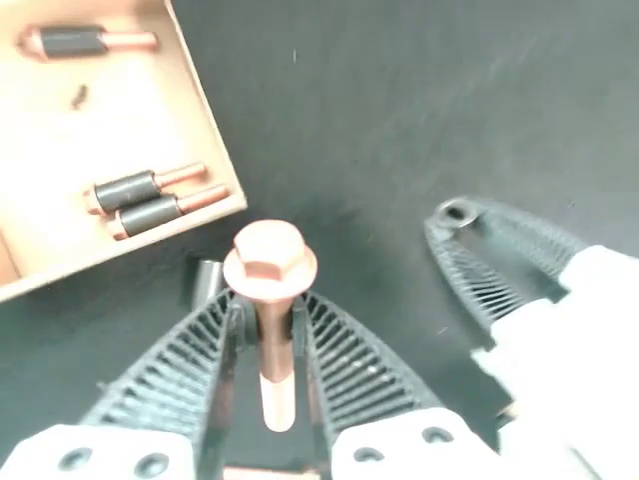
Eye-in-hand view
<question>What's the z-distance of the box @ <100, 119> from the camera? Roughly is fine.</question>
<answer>12 inches or so.</answer>
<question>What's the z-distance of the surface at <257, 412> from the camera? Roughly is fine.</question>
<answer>12 inches or so.</answer>
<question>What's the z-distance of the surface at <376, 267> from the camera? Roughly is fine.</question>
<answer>12 inches or so.</answer>
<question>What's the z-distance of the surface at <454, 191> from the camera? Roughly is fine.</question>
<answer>13 inches or so.</answer>
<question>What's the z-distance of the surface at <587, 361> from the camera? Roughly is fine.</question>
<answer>7 inches or so.</answer>
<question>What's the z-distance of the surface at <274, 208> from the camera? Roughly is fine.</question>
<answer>12 inches or so.</answer>
